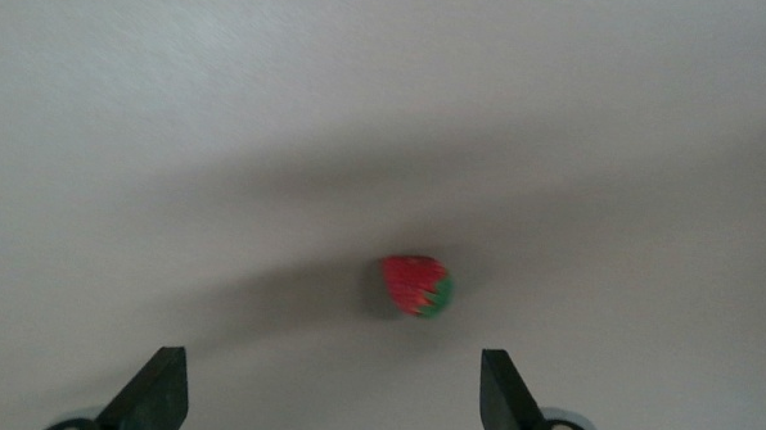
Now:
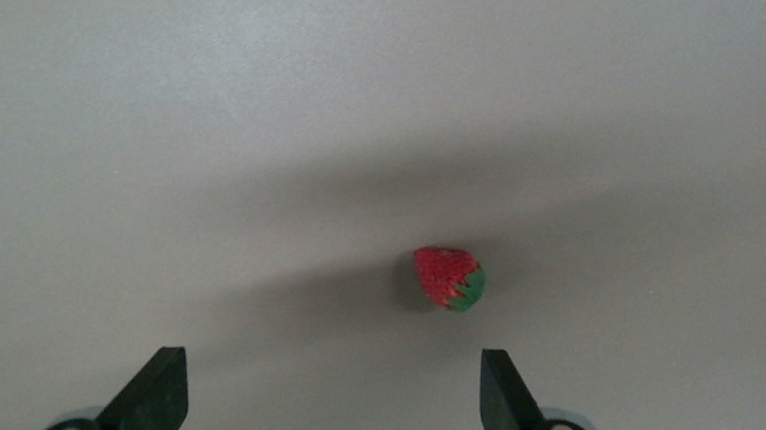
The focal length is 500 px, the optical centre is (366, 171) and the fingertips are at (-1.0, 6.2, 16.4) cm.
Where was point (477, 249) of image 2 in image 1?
[444, 253]
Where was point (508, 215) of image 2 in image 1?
[473, 217]
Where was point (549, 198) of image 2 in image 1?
[512, 199]
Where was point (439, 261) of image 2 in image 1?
[406, 270]
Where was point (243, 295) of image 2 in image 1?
[211, 296]
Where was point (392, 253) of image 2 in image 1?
[359, 257]
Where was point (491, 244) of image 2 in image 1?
[457, 247]
